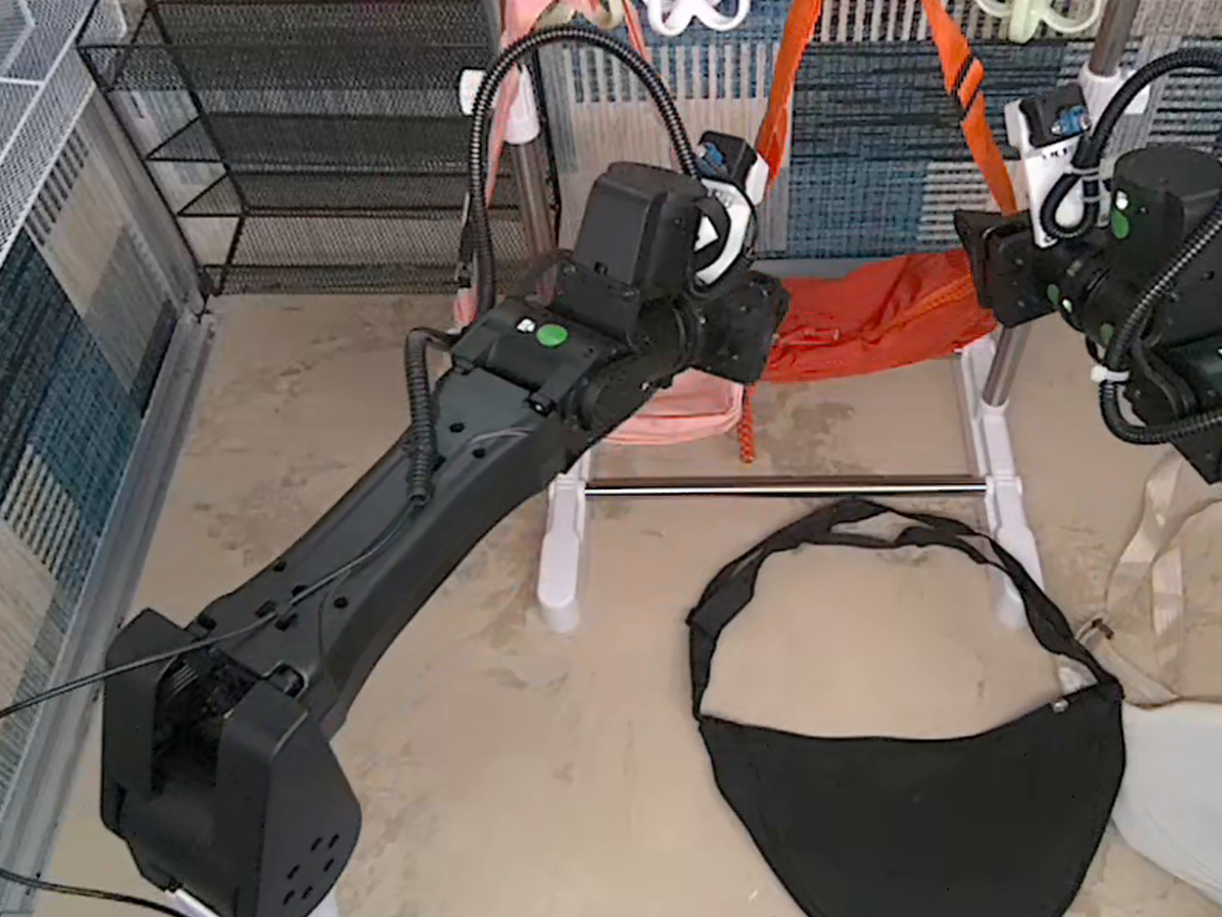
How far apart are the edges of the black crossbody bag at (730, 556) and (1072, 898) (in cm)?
35.7
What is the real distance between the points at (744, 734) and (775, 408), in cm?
32.9
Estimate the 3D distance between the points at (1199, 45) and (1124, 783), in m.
0.655
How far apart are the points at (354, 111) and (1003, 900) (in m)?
0.873
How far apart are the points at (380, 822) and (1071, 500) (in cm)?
62.5
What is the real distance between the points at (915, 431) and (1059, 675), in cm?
26.4
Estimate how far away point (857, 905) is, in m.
0.804
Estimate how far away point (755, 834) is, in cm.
84.9
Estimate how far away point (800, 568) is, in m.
0.997
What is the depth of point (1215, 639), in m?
0.955
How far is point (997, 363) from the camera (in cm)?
100.5
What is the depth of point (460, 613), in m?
0.990
